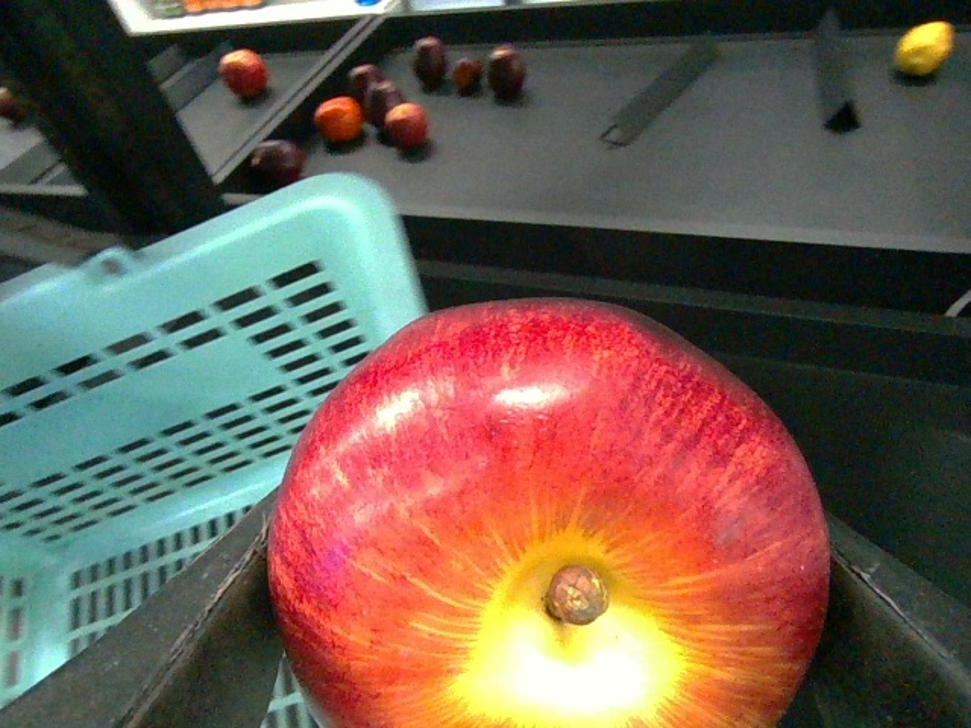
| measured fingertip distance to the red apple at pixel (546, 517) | 3.6 centimeters. |
